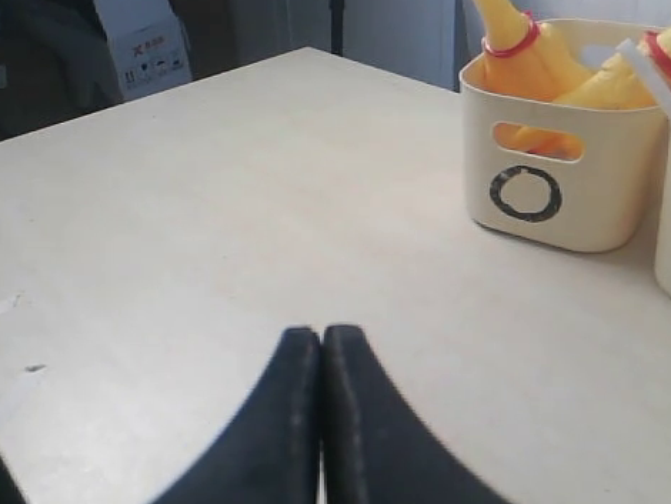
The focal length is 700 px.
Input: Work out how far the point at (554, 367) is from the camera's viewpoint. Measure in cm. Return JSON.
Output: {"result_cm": 52.2}
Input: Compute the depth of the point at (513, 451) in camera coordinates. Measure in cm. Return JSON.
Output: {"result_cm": 46.2}
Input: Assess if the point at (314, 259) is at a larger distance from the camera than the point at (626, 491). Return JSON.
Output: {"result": true}
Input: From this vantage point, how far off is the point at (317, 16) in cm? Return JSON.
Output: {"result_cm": 182.1}
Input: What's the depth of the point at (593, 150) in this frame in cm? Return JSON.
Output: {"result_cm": 57.1}
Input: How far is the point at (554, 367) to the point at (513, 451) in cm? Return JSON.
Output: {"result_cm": 8.6}
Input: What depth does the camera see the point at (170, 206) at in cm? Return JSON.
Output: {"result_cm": 75.5}
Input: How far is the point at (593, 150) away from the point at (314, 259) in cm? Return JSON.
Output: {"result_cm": 25.8}
